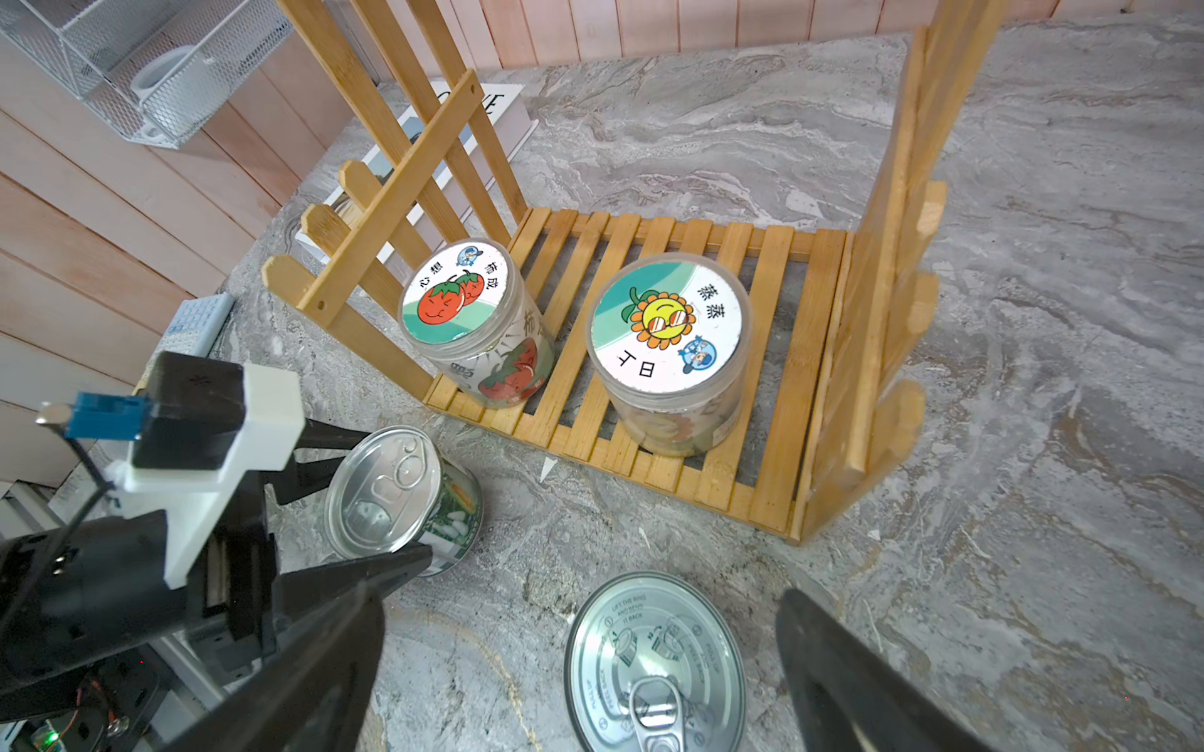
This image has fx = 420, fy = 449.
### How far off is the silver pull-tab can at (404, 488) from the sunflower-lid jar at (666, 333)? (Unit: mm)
Approx. 171 mm

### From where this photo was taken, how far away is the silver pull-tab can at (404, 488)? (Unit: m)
Approx. 0.246 m

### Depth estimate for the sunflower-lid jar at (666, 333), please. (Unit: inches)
Approx. 8.3 in

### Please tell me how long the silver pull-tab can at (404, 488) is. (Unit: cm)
Approx. 9.4 cm

